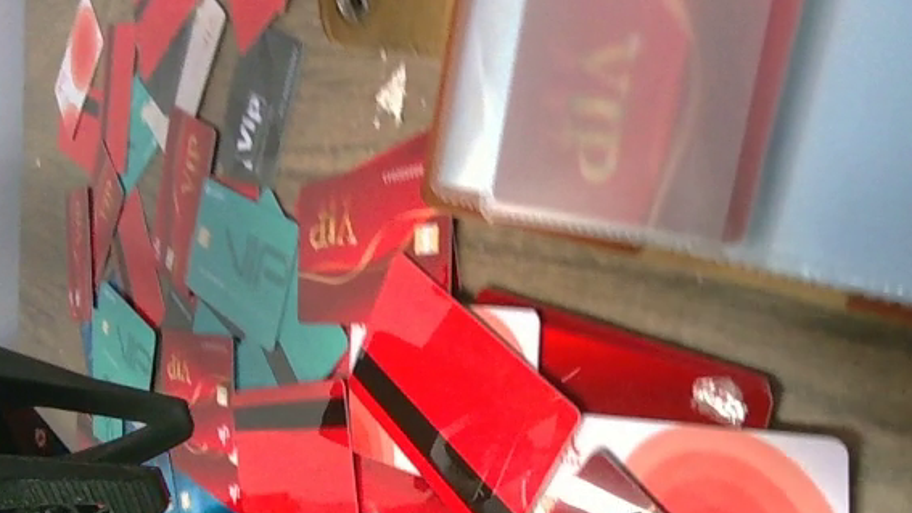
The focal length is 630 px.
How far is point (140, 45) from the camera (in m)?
0.347
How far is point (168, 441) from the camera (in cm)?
23.5
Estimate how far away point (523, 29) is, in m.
0.132
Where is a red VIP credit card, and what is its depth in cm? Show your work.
Location: (190, 135)
Edge pixels: (169, 273), (195, 118)
Span in the image = √((195 − 169)² + (273 − 118)²) = 157 px
Real span ≈ 8.2 cm
Distance = focal length × real span ÷ span in the image = 630 × 8.2 ÷ 157 = 32.9 cm
